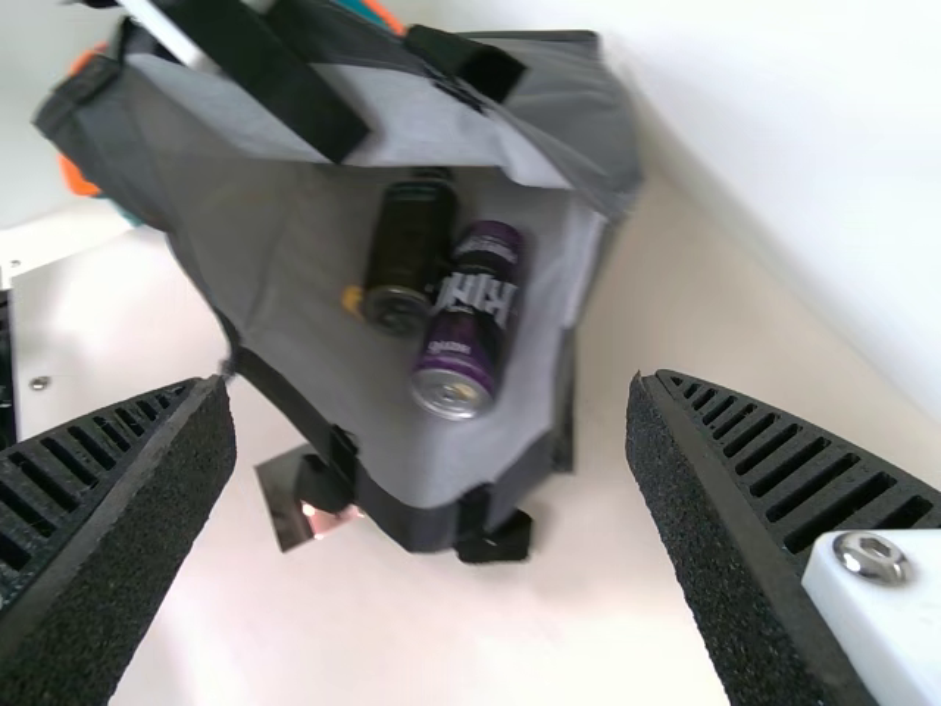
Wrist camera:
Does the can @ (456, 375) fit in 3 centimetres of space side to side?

no

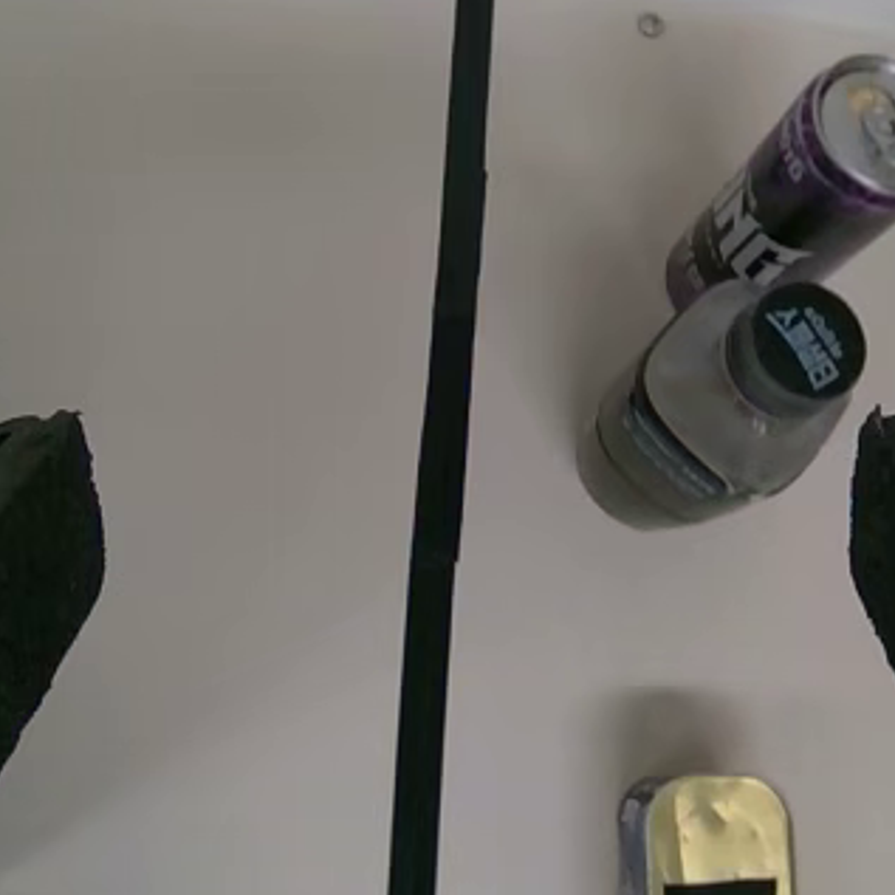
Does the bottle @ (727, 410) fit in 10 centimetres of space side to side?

yes

